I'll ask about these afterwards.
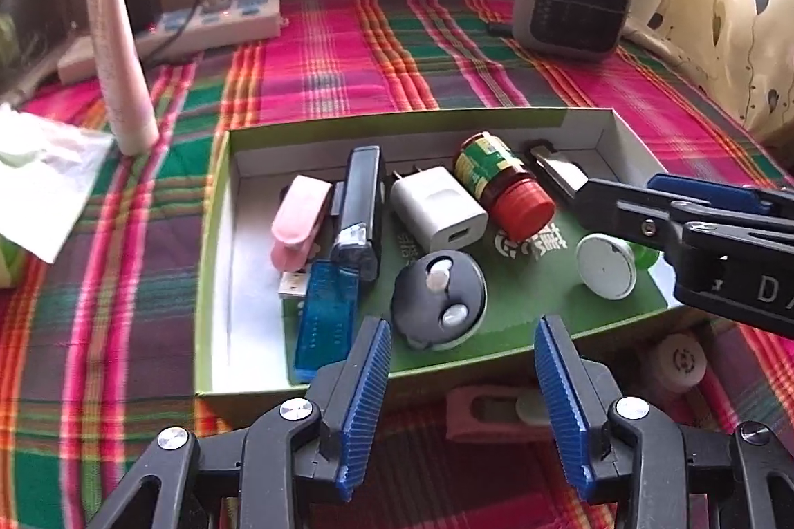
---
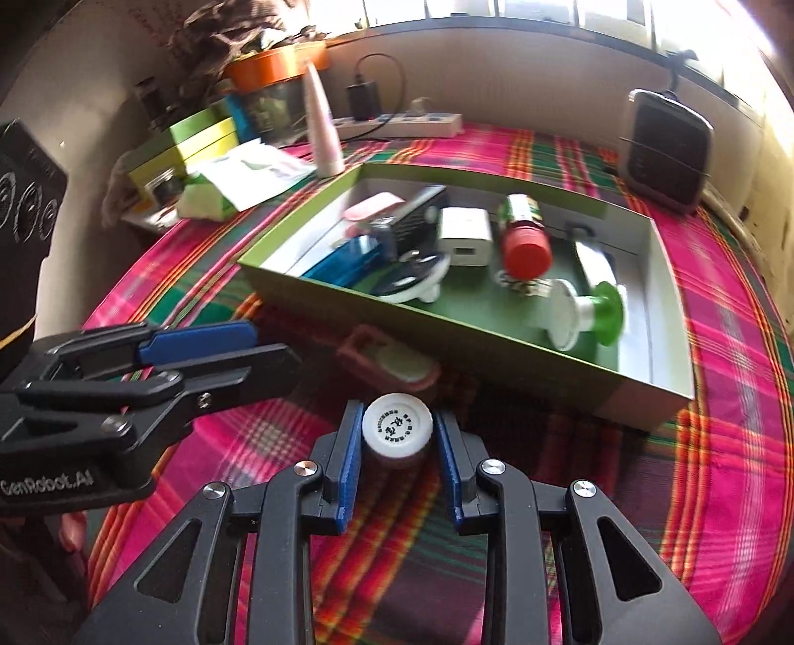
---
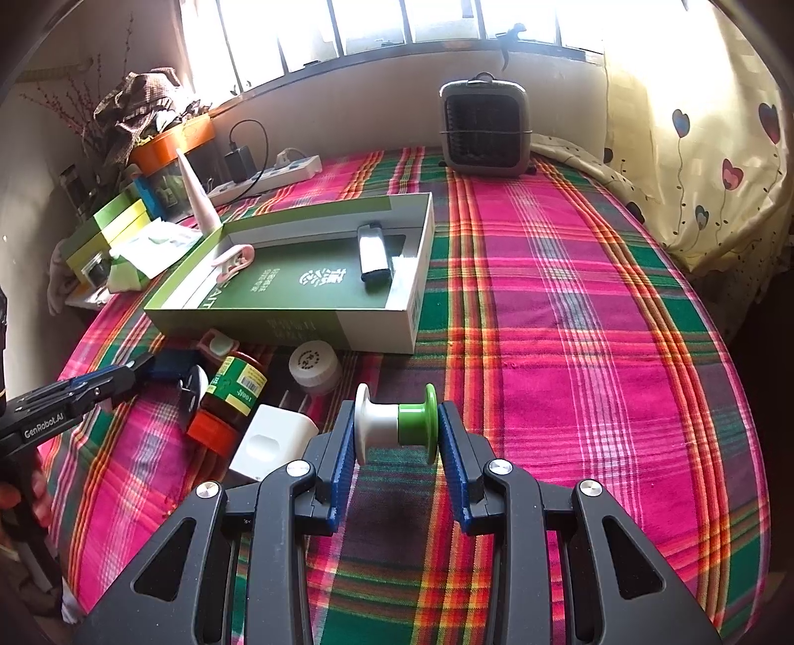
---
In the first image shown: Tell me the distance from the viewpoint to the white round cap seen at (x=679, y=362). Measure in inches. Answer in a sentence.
It's about 6.4 inches away.

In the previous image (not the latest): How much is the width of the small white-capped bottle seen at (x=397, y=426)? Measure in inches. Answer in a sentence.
I'd put it at 1.1 inches.

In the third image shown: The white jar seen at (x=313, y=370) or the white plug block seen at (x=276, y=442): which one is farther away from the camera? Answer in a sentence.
The white jar, it's more distant.

